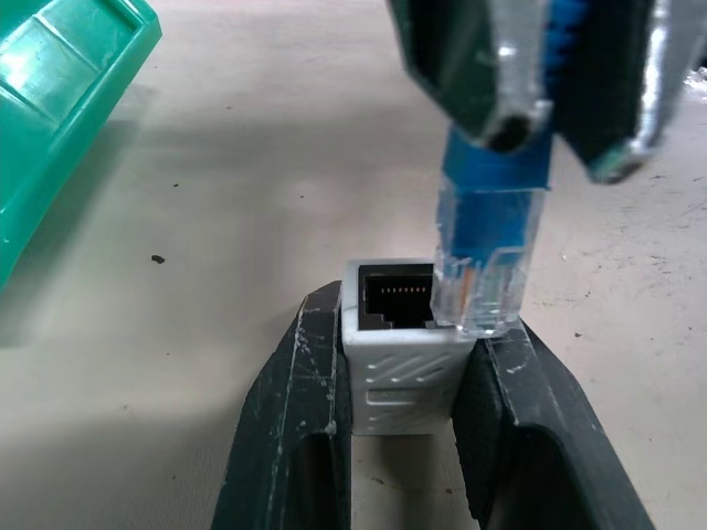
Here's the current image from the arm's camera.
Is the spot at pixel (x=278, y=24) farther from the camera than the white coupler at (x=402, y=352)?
Yes
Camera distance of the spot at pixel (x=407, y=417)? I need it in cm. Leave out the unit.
8.1
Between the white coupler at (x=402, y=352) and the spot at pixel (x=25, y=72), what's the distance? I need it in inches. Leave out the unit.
4.9
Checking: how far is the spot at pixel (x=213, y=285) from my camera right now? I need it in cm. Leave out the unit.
11.2
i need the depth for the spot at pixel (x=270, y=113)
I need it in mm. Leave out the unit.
174
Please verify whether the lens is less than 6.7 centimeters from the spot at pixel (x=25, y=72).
No
